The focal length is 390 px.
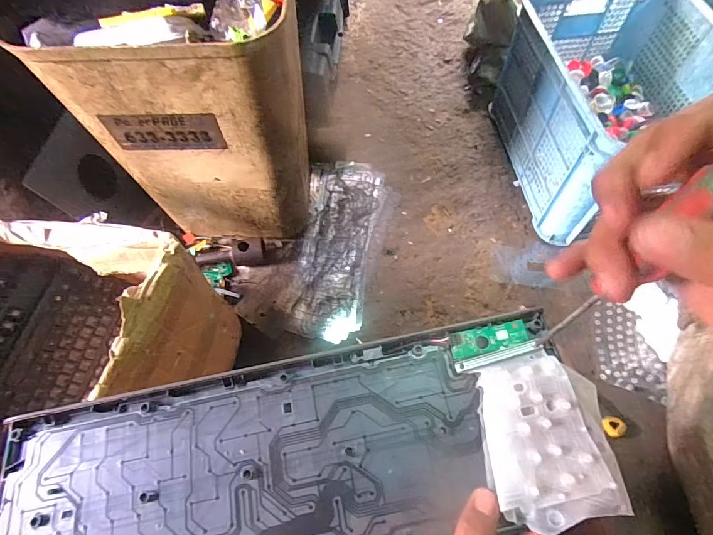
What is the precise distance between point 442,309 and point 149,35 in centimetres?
68.4

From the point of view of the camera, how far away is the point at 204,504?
0.278 m

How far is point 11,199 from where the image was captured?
681 mm

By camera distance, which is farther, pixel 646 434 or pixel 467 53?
pixel 467 53

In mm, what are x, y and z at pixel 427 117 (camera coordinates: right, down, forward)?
(196, -415, 1080)

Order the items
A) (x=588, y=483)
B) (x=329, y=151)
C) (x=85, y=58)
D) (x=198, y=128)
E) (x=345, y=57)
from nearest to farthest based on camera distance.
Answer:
(x=588, y=483), (x=85, y=58), (x=198, y=128), (x=329, y=151), (x=345, y=57)

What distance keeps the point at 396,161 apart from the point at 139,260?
27.19 inches

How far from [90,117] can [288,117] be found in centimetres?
28.0

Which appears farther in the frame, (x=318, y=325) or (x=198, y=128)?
(x=318, y=325)

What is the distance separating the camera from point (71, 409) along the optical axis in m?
0.305

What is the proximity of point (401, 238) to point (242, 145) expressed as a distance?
1.453 ft

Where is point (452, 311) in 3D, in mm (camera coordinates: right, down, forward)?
(207, 96, 839)

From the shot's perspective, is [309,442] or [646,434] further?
[646,434]

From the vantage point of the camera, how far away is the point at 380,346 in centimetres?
32.0

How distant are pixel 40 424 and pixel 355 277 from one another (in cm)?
63.3

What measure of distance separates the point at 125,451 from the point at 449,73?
121.6cm

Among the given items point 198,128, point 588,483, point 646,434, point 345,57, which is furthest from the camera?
point 345,57

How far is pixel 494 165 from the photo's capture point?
99.3 cm

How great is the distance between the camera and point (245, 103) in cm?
54.1

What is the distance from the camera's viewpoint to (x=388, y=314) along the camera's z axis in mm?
842

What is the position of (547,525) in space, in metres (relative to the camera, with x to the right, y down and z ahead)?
(0.128, 0.173, 0.259)

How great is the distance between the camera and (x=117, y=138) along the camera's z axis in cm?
59.2

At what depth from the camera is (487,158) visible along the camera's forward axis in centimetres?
100.6
